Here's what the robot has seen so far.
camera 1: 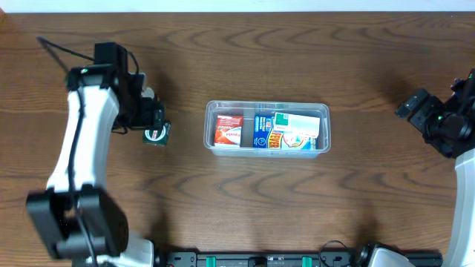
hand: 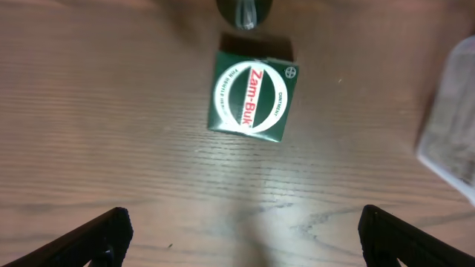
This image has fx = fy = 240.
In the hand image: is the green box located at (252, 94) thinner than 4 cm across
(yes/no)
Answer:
No.
